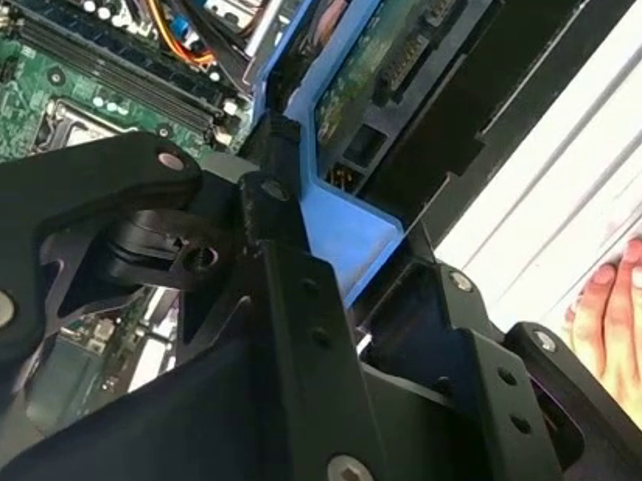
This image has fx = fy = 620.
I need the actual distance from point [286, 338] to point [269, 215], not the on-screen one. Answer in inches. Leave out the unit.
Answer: 1.5
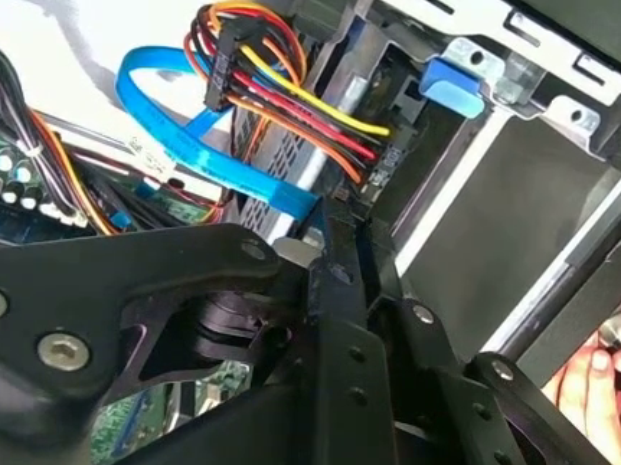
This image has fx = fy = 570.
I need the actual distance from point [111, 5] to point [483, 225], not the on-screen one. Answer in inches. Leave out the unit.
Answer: 7.9
